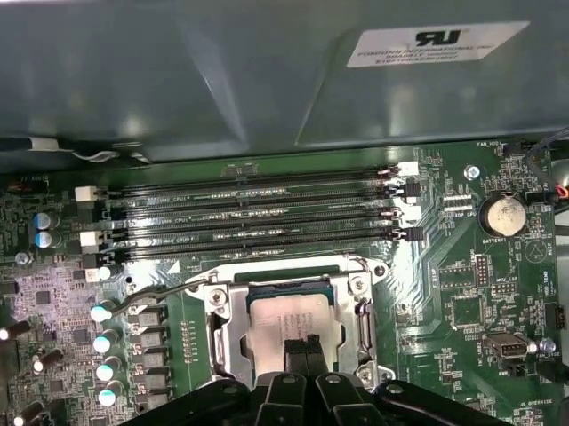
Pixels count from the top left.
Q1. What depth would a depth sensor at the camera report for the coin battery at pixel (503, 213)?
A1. 6.9 inches from the camera.

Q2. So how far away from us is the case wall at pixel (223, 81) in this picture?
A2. Roughly 3.3 inches.

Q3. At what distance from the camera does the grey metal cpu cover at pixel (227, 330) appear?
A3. Around 6.6 inches.

